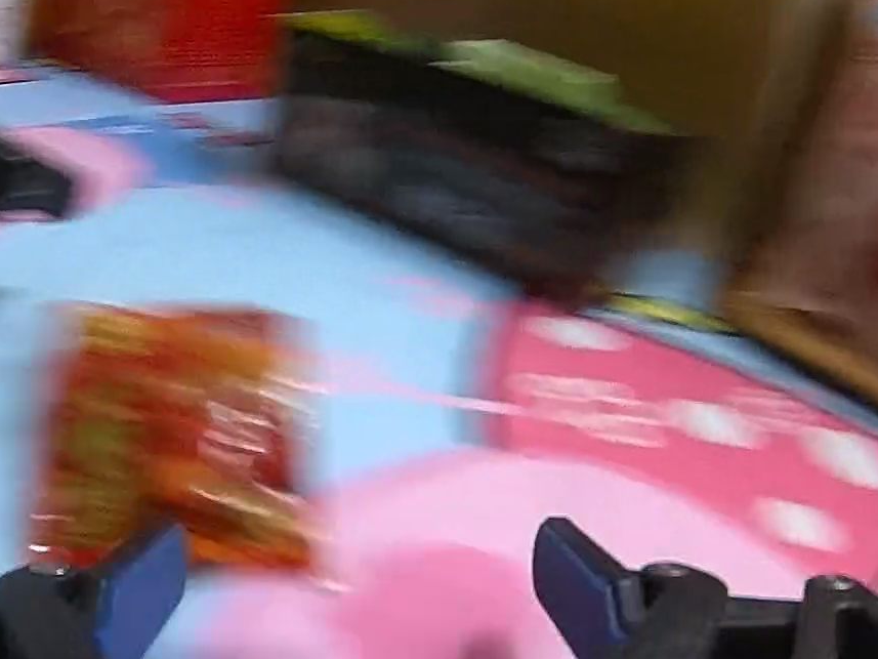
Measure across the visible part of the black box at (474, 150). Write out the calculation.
Real span ≈ 8.0 cm
Endpoints: (442, 249), (496, 84)
Span in the image = sqrt((496 - 442)^2 + (249 - 84)^2) = 174 px
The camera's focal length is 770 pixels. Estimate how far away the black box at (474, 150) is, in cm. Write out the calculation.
Depth = focal length * real span / span in the image = 770 * 8.0 / 174 = 35.4 cm
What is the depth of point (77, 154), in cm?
37.7
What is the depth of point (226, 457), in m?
0.160
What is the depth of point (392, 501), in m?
0.194
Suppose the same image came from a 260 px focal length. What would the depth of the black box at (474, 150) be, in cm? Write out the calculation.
Depth = focal length * real span / span in the image = 260 * 8.0 / 174 = 12.0 cm
